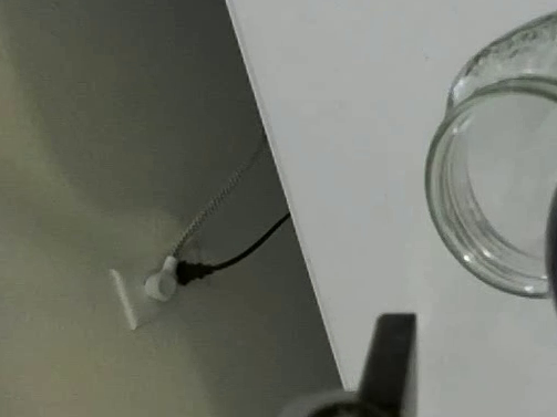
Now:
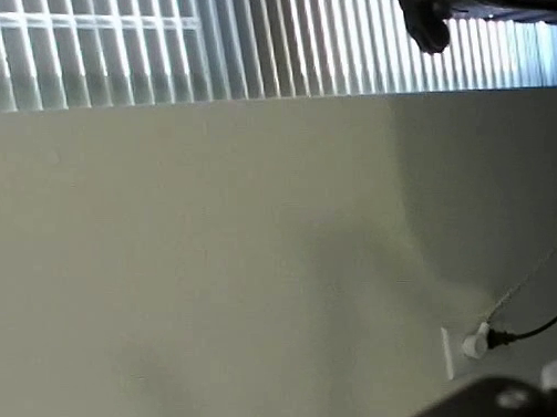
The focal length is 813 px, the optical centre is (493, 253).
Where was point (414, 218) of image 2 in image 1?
[51, 139]
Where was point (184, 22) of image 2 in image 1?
out of view
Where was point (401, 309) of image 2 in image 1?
[48, 257]
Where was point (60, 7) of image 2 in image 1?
out of view
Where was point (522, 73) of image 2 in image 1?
out of view
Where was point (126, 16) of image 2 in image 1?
out of view
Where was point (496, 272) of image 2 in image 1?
[182, 193]
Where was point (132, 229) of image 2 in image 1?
out of view
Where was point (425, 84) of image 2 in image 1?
out of view
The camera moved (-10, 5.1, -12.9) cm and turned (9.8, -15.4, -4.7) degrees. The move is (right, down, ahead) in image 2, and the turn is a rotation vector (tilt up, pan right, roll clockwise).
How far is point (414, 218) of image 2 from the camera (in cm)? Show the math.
Same point in image 1: (51, 139)
Lens distortion: small
With the camera's turn undone = (51, 139) rotated by (-9.8, 15.4, 4.7) degrees = (311, 260)
Shift in x = 311 - 414 = -103 px
Pixels from centre = 311 - 493 = -182 px
Depth = (focal length * move right - pixels from centre * move ahead) / shift = (813 * (-10) - (-182) * (-12.9)) / (-103) = (-8130 - 2347.8) / (-103) = -10477.8 / (-103) = 101.7 cm
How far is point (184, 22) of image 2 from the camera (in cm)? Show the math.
Same point in image 1: out of view, so can't triangulate
Depth: about 86.7 cm
